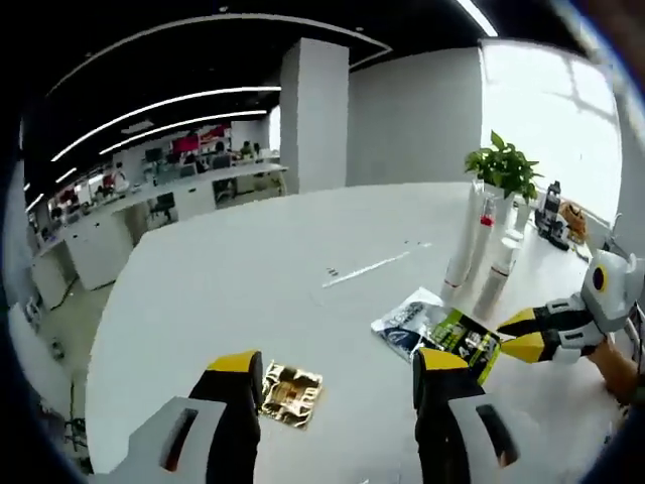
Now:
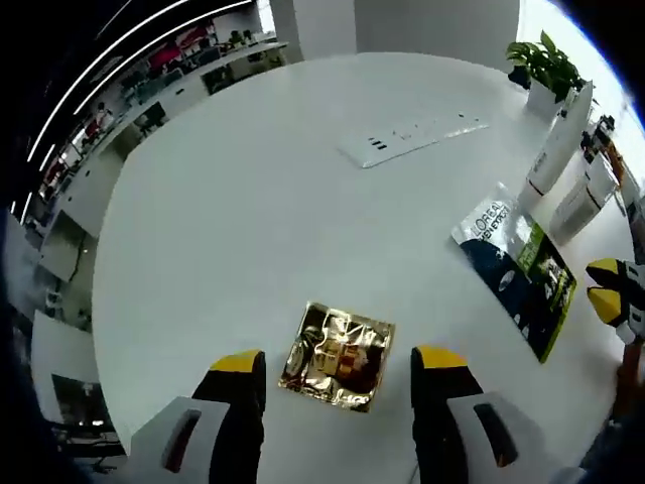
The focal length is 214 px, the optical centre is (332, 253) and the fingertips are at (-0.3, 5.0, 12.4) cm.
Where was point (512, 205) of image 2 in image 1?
[431, 301]
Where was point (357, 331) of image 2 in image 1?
[300, 378]
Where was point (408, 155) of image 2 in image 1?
[353, 279]
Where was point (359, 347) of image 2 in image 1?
[300, 388]
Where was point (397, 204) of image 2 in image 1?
[337, 310]
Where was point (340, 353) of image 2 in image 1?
[288, 390]
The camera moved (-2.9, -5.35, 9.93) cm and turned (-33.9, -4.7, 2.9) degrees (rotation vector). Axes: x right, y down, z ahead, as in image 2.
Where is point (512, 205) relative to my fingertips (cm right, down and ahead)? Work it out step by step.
Match in image 1: (431, 301)
Lens distortion: too large to triangulate
Estimated depth ≈ 17.5 cm
Right of the camera ≈ 20.6 cm
Down from the camera ≈ -5.6 cm
Offset = (right, down, depth) - fingertips = (20.6, -5.6, 17.5) - (-0.3, 5.0, 12.4) = (20.9, -10.6, 5.1) cm
If I closed now, would that point be between the fingertips? no
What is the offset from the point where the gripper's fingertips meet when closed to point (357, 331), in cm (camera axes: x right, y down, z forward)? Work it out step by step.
Match in image 1: (300, 378)
Lens distortion: too large to triangulate
Estimated depth ≈ 14.1 cm
Right of the camera ≈ 1.7 cm
Down from the camera ≈ 5.4 cm
Offset = (right, down, depth) - fingertips = (1.7, 5.4, 14.1) - (-0.3, 5.0, 12.4) = (2.0, 0.4, 1.7) cm
If I closed now, would that point be between the fingertips? no
